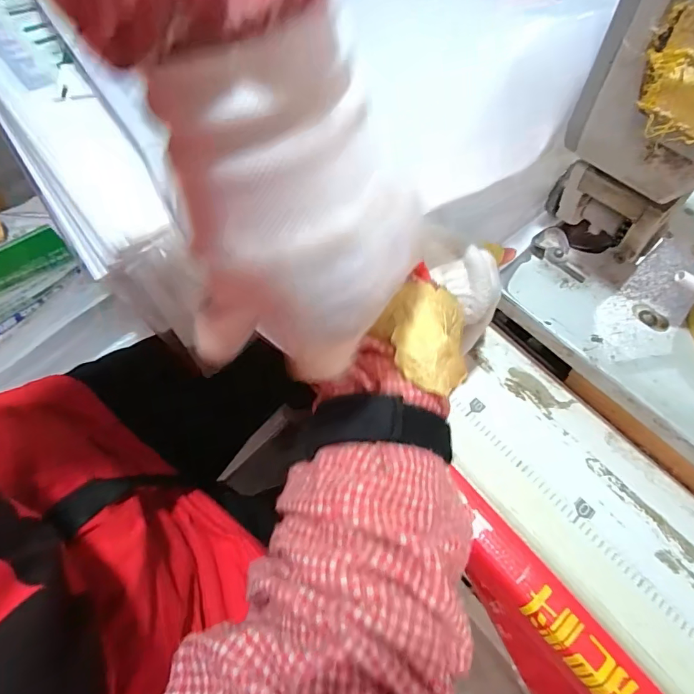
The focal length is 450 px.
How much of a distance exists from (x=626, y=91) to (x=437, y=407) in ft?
0.714

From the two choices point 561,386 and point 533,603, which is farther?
point 561,386

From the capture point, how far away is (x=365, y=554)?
17.2cm

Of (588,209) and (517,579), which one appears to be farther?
(588,209)

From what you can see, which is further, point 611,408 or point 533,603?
point 611,408

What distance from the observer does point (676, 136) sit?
221 mm

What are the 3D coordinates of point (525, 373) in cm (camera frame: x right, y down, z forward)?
(14.9, 2.1, 36.0)

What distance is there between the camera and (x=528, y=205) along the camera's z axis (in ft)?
1.236

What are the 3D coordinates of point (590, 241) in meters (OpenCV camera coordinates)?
(0.213, -0.092, 0.367)

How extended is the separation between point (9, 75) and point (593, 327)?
0.641 metres

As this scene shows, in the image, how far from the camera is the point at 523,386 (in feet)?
1.162

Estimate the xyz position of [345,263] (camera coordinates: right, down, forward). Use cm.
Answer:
(0.1, -2.6, 13.5)

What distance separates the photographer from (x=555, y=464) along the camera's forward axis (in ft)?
1.058

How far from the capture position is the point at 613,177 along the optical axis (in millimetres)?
288

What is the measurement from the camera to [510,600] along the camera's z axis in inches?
11.53

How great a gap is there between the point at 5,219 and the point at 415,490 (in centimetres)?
145.3

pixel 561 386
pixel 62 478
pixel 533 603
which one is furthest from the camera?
pixel 561 386

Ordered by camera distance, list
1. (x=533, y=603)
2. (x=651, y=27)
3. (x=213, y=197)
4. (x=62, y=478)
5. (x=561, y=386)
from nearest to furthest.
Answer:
(x=213, y=197) < (x=651, y=27) < (x=533, y=603) < (x=62, y=478) < (x=561, y=386)

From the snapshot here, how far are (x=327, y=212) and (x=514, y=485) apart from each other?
0.265 m

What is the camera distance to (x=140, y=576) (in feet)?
0.998

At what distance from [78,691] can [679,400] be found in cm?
35.2

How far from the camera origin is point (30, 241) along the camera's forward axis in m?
1.238

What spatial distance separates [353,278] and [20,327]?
0.846 m
